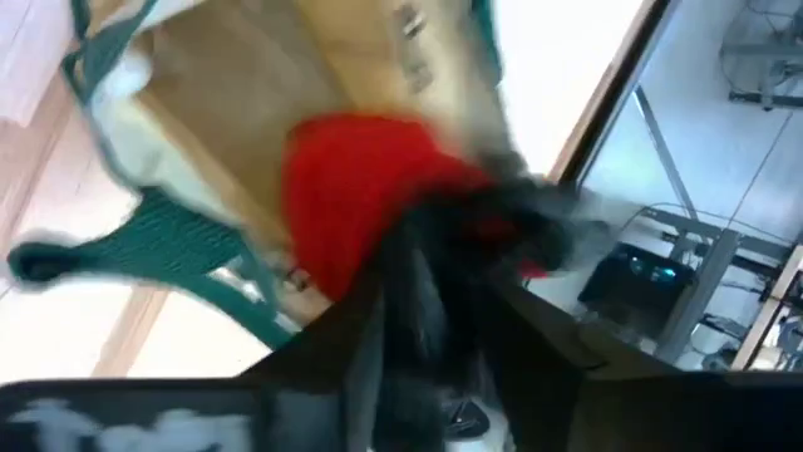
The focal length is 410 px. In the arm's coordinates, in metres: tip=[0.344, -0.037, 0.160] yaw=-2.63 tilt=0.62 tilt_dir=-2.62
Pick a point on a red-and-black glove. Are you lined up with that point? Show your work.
Red-and-black glove: pixel (358, 188)
Spot straight below the gripper: (438, 291)
Gap right in the picture ≈ -0.007 m
Gap up in the picture ≈ 0.024 m
Picture right, in the arm's axes = (cos(yaw), sin(yaw)) = (cos(-2.63), sin(-2.63)) = (-0.872, -0.490)
Picture up, in the arm's axes = (-sin(yaw), cos(yaw)) = (0.490, -0.872)
Move = gap right · picture right + gap up · picture up = -0.007 · (-0.872, -0.490) + 0.024 · (0.490, -0.872) = (0.018, -0.017) m
Target = tip + move = (0.344, -0.037) + (0.018, -0.017) = (0.362, -0.054) m
Length of the move = √(0.018² + (-0.017)²) = 0.025 m
Lined up (within 0.02 m)? 0.025 ≥ 0.02, so no
